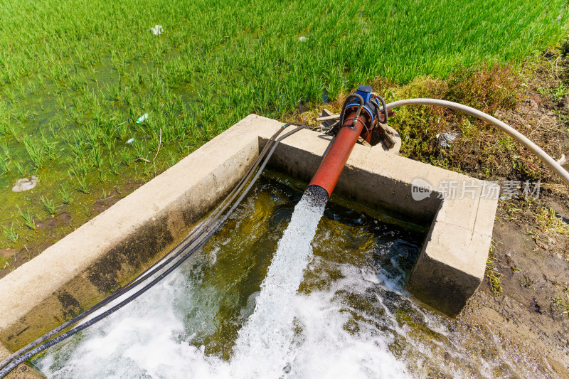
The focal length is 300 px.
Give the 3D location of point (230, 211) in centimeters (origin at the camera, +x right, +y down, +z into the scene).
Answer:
(-42, 17, 236)

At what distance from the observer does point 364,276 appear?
2.27m

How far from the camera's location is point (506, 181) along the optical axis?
2928mm

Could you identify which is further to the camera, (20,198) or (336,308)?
(20,198)

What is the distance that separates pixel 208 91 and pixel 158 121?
89 centimetres

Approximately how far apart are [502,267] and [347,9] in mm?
6499

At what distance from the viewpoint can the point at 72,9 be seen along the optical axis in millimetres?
6434

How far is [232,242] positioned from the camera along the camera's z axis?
2.47 m

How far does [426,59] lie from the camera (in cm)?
412

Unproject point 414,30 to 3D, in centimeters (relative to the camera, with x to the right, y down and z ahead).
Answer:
(220, -270, 506)

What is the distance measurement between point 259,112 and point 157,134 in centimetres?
121

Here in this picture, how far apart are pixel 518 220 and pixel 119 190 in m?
3.56

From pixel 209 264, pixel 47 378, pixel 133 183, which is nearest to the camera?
pixel 47 378

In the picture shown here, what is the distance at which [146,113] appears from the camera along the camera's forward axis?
3451 mm

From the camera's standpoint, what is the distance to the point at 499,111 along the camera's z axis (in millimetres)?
3473

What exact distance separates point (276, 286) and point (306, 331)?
1.16ft

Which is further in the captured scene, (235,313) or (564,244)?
(564,244)

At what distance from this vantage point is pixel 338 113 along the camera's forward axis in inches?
142

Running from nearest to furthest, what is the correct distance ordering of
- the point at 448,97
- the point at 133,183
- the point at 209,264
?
the point at 209,264
the point at 133,183
the point at 448,97

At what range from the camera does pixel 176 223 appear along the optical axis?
2215mm

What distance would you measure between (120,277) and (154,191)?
61 cm

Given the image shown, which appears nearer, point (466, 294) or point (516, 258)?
point (466, 294)

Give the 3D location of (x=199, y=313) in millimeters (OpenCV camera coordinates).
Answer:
(-591, 861, 2078)
